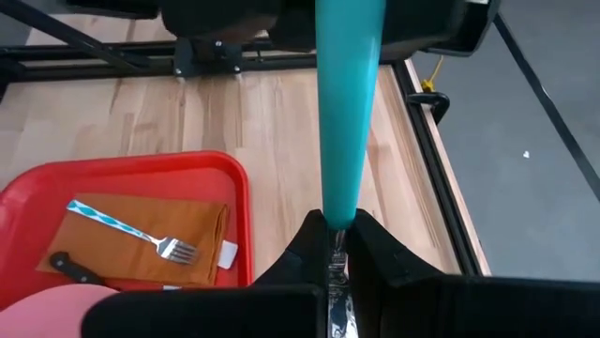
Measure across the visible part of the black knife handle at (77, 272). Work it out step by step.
Physical span ≈ 7.5 cm
Opposite edges: (51, 254), (97, 285)
Span in pixels = √((97 - 51)² + (285 - 254)²) = 55 px
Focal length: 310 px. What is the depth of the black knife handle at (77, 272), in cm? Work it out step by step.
Distance from the camera = focal length × physical span / span in pixels = 310 × 7.5 / 55 = 42.3 cm
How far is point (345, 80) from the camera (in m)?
0.071
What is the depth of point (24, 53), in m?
0.566
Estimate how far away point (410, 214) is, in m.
0.477
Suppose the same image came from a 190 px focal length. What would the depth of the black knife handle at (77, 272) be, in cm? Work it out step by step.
Distance from the camera = focal length × physical span / span in pixels = 190 × 7.5 / 55 = 25.9 cm
